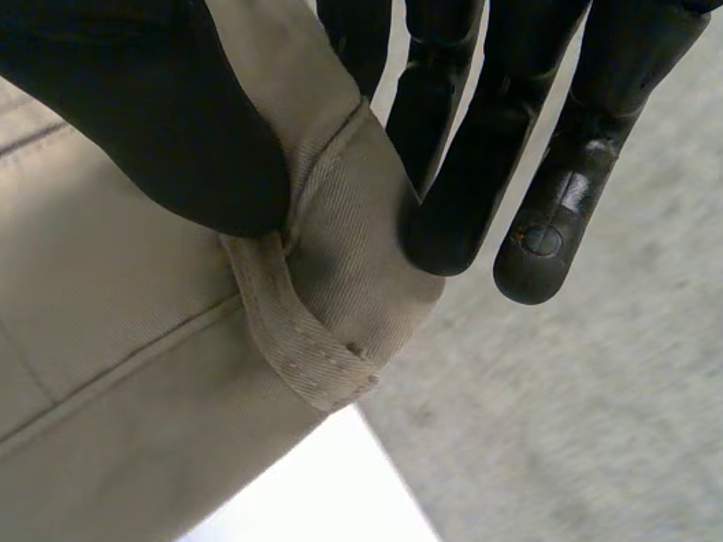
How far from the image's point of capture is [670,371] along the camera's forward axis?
1.854 feet

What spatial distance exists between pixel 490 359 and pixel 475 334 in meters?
0.034

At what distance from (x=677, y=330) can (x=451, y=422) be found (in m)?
0.275

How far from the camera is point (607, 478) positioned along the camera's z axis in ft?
1.926

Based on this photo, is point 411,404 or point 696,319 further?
point 411,404

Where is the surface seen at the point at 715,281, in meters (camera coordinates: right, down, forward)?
(0.365, 0.011, 0.551)

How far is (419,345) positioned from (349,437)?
0.144 meters

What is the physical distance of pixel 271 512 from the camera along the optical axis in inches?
18.66

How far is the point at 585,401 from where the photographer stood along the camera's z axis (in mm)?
600

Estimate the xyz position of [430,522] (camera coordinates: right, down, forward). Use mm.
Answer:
(87, 317, 669)

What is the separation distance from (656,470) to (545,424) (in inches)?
4.73

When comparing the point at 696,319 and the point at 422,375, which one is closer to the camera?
the point at 696,319

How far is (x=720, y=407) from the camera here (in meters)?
0.544

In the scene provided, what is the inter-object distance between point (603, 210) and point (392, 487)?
0.412m

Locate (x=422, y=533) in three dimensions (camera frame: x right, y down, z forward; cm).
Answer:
(7.4, 31.9, 64.4)

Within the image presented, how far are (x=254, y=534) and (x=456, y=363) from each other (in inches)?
12.71

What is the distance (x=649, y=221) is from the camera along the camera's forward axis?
58.0cm

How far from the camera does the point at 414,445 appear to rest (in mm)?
685

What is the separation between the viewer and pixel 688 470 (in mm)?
554

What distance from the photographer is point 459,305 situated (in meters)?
0.668
